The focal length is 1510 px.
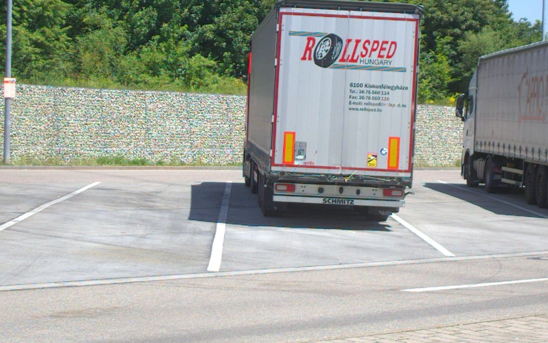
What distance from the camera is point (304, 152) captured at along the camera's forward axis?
26.7 metres

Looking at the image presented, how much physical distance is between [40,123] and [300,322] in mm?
37157

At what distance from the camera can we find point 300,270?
19541 mm

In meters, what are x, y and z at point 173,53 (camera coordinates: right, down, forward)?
(-3.75, -4.39, 56.38)

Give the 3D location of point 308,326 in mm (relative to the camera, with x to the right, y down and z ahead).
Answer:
(292, 1296, 12756)

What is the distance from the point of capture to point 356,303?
15.1m

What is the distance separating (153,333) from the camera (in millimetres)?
12193

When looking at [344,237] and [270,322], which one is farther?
[344,237]

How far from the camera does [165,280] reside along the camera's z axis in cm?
1774

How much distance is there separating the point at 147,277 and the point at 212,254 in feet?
10.0

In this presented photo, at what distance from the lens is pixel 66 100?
50316mm

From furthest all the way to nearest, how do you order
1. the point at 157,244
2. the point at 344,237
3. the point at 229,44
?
the point at 229,44, the point at 344,237, the point at 157,244

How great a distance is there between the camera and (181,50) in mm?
57316

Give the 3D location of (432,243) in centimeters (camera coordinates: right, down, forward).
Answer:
(258, 115, 2460)

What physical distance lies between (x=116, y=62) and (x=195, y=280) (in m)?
37.4

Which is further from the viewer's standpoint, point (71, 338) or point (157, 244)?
point (157, 244)

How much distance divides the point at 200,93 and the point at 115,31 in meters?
4.21

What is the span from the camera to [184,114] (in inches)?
2126

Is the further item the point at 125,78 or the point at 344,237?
the point at 125,78

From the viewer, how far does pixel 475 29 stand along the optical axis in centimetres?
7043

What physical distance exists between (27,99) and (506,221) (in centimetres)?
2286

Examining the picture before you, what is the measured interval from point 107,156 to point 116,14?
6.52 metres

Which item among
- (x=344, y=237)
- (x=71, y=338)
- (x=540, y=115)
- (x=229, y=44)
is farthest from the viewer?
(x=229, y=44)
